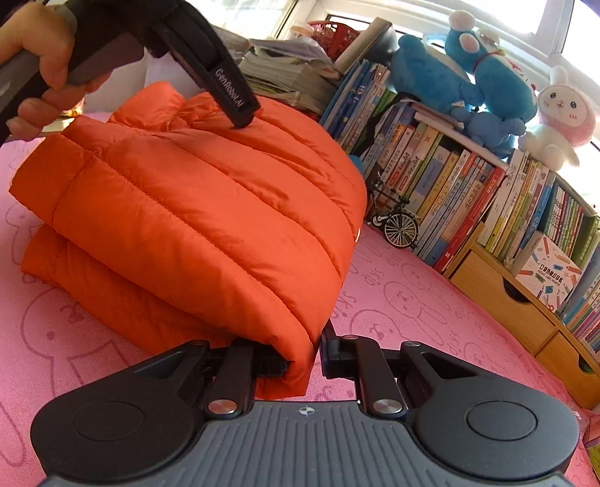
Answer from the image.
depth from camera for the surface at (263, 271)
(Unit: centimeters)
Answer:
9.9 cm
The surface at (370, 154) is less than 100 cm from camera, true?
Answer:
Yes
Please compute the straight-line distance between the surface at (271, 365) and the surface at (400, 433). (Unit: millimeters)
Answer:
53 mm
